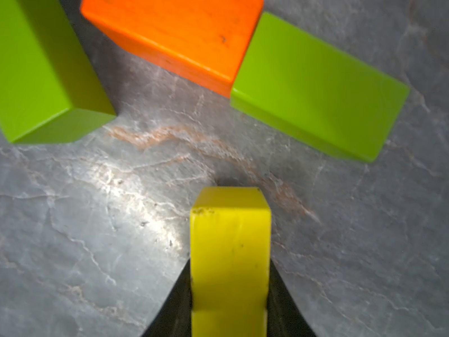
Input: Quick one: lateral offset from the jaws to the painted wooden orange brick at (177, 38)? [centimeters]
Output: 1.8 cm left
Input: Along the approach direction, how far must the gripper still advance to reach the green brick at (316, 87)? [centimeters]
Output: 1.1 cm
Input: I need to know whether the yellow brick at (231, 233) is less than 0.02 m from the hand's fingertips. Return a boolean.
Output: False
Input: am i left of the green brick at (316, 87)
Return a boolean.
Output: True
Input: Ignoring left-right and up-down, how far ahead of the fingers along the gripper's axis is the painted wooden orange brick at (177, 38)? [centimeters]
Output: 1.6 cm
